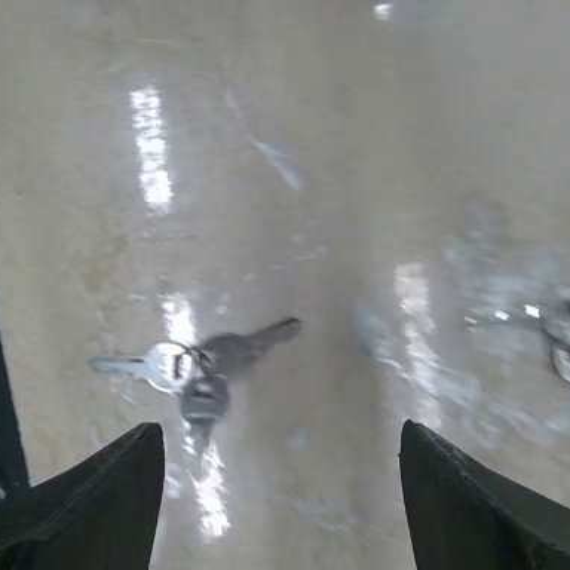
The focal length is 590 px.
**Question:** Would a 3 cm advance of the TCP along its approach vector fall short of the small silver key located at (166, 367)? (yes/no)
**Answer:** Yes

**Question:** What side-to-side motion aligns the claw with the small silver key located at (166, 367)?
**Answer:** Left 4.4 cm

